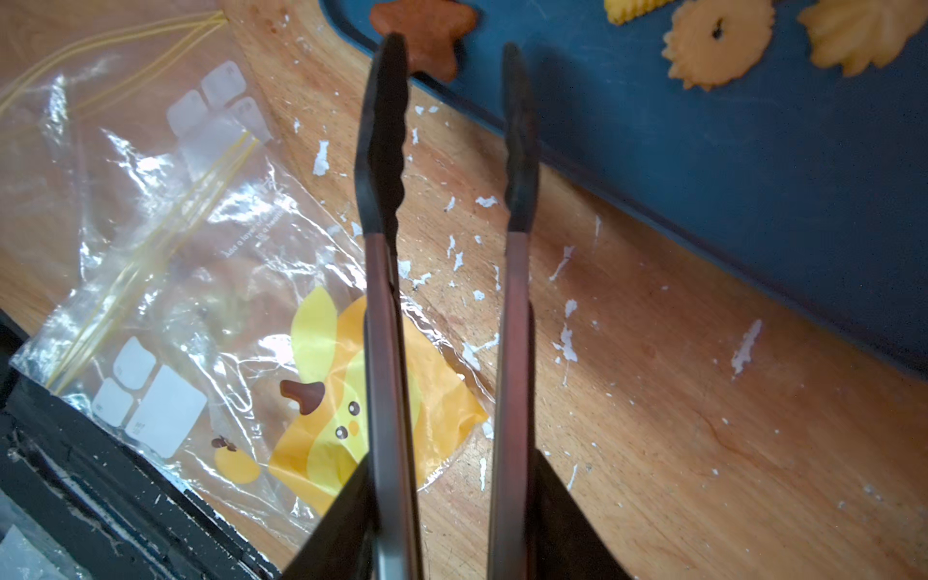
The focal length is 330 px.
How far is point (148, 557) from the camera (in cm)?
24.1
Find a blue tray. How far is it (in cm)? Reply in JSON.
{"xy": [775, 170], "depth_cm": 15.8}
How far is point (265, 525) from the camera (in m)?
0.209
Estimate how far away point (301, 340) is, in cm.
18.6
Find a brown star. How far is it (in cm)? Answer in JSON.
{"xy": [433, 22], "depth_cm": 16.6}
